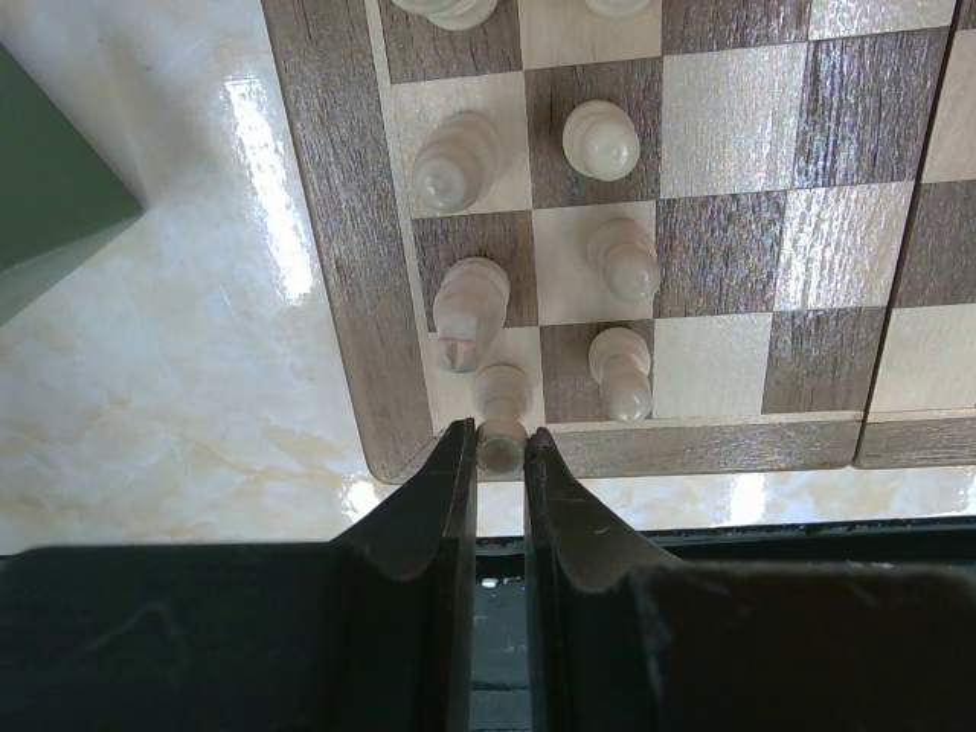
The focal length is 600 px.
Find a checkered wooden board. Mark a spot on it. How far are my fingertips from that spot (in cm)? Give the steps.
Where the fingertips would meet: pixel (499, 443), depth ≈ 14.9 cm
Checkered wooden board: pixel (781, 113), depth ≈ 13.0 cm
Ahead = object depth - fingertip depth = 13.0 - 14.9 = -1.9 cm
Right of the fingertips ≈ 6.2 cm
Down from the fingertips ≈ -7.5 cm
Distance = √(ahead² + right² + down²) = √((-1.9)² + 6.2² + (-7.5)²) = 9.9 cm
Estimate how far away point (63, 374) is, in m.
0.20
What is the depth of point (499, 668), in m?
0.26
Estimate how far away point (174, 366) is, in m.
0.20
